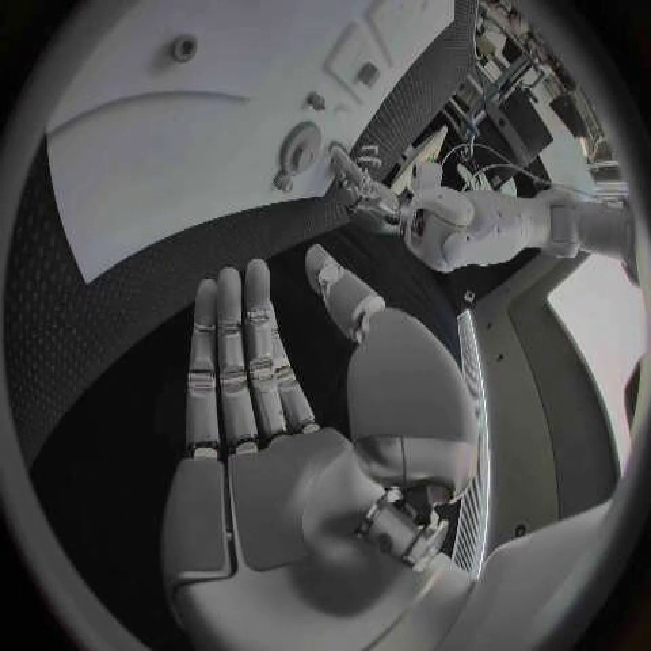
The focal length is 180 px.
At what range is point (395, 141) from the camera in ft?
1.228

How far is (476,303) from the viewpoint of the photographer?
7.219 feet

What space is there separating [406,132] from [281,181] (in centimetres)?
43.2

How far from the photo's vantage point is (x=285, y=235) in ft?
1.198

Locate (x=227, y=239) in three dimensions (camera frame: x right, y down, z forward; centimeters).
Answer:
(-12.8, -9.4, 22.2)

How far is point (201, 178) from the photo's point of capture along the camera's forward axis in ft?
0.399

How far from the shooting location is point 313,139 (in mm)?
173

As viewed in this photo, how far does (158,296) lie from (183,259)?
5.1 centimetres

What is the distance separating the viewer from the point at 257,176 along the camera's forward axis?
178 mm

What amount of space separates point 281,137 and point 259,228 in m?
0.133

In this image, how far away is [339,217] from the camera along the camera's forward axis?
1.847 feet

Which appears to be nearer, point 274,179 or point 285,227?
point 274,179

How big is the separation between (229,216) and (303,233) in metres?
0.261

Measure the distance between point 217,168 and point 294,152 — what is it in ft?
0.297

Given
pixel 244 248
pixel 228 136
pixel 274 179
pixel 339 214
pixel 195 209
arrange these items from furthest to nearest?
pixel 339 214 > pixel 244 248 > pixel 274 179 > pixel 195 209 > pixel 228 136

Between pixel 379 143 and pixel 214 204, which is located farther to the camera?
pixel 379 143

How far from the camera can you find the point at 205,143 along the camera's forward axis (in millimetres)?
100

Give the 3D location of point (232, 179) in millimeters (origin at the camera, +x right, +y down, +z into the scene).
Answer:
(-91, -120, 153)

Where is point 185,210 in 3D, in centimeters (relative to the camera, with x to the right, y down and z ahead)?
(-12.7, -8.6, 13.1)

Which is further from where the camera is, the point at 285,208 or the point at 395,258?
the point at 395,258

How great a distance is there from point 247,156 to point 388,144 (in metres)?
0.405

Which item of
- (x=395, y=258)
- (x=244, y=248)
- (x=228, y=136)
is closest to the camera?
(x=228, y=136)

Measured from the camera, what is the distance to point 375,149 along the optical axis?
1.042ft
